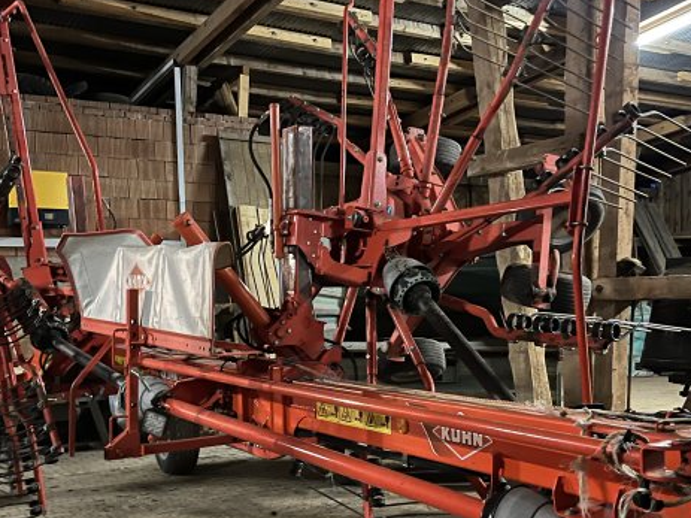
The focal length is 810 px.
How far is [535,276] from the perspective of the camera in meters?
3.54

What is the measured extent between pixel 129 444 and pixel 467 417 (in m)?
1.96

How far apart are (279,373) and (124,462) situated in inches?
135

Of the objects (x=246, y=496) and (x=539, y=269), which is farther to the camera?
(x=246, y=496)

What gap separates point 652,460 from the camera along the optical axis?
139 centimetres

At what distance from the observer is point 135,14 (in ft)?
23.9

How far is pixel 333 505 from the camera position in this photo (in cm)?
463

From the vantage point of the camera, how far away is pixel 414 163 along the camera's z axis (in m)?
5.05

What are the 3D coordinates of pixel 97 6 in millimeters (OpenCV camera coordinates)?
(-2090, -2113, 7111)

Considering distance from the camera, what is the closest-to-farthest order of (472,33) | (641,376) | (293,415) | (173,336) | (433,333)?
1. (293,415)
2. (173,336)
3. (472,33)
4. (433,333)
5. (641,376)

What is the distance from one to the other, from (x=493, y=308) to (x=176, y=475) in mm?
3881

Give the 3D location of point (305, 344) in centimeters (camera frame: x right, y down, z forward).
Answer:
(-19, 40, 377)

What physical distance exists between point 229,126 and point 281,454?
6.13 m

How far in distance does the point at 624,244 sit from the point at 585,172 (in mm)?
1225

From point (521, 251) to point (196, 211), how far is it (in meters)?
4.71

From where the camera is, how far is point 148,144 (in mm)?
8102

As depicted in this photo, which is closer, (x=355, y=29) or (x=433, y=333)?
(x=355, y=29)

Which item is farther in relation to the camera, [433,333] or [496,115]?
[433,333]

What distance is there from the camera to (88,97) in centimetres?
924

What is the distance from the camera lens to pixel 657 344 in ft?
12.2

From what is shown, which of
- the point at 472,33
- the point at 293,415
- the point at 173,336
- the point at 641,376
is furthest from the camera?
the point at 641,376

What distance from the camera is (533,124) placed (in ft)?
39.4

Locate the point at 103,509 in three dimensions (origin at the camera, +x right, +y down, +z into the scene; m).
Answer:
(-1.42, 1.47, 4.65)
